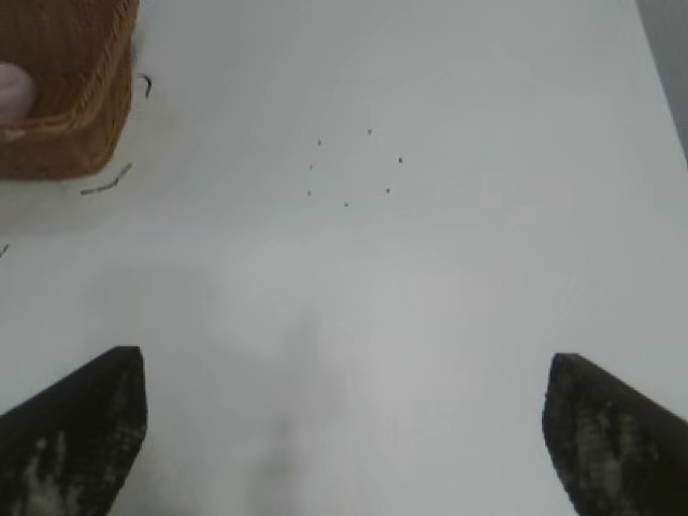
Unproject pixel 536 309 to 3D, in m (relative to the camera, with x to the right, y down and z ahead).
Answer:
(0.133, 0.044, 0.388)

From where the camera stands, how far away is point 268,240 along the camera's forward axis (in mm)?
423

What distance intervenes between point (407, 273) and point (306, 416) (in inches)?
4.93

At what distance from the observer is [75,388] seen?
0.314 feet

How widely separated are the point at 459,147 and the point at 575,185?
98mm

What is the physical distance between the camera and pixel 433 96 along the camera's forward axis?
0.50 meters

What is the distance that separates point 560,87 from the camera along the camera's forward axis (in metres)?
0.51

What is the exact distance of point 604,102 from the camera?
0.49m

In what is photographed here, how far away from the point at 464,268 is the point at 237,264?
0.555 feet

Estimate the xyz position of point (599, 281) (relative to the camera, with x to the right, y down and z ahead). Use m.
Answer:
(0.181, 0.025, 0.399)

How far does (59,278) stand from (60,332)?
0.04 meters

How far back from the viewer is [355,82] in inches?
20.25

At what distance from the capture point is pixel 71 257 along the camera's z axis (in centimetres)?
41.9

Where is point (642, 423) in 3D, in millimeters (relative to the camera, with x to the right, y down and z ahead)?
(48, 29, 90)

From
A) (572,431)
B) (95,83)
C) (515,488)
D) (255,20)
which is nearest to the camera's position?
(572,431)

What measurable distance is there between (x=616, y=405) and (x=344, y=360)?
0.28 metres

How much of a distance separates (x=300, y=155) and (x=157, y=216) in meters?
0.13

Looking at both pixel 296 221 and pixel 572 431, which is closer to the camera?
pixel 572 431

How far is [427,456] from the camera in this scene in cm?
33.5

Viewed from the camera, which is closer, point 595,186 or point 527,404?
point 527,404

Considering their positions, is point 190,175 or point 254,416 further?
point 190,175

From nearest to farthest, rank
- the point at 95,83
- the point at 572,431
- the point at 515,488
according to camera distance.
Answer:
the point at 572,431 → the point at 515,488 → the point at 95,83

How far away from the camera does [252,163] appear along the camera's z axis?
1.528ft
